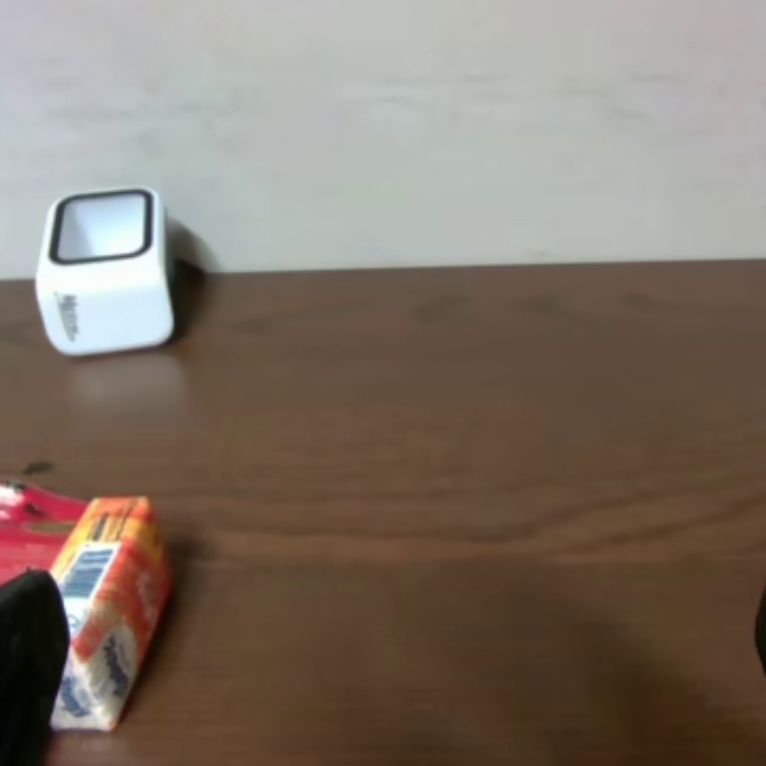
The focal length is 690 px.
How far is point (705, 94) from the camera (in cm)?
52.1
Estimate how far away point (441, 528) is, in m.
0.331
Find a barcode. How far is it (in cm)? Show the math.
Position in the image: (92, 562)
Opposite edges: (71, 597), (100, 550)
Apparent size = √((100 − 71)² + (597 − 550)²) = 55 px
Actual size ≈ 1.9 cm
Distance from the camera = focal length × actual size / apparent size = 690 × 1.9 / 55 = 23.8 cm
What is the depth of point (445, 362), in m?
0.465
